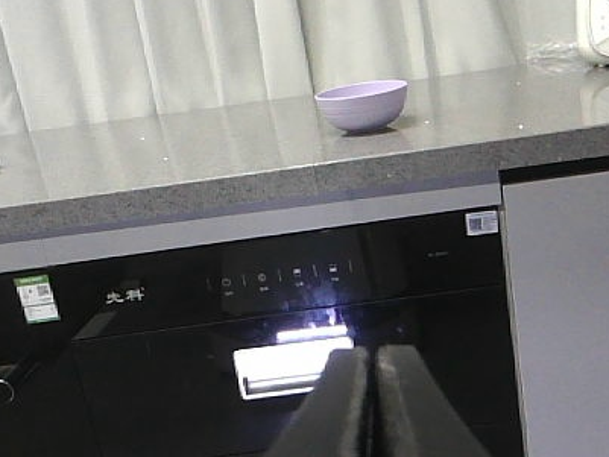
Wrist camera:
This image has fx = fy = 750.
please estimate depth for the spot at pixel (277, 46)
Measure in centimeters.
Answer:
150.7cm
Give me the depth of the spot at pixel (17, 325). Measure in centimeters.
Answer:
104.9cm
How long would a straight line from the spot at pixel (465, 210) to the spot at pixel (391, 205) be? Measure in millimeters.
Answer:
94mm
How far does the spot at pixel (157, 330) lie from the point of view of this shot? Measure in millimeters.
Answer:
1033mm
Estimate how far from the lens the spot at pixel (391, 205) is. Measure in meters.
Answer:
0.943m
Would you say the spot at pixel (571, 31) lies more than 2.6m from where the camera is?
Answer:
no
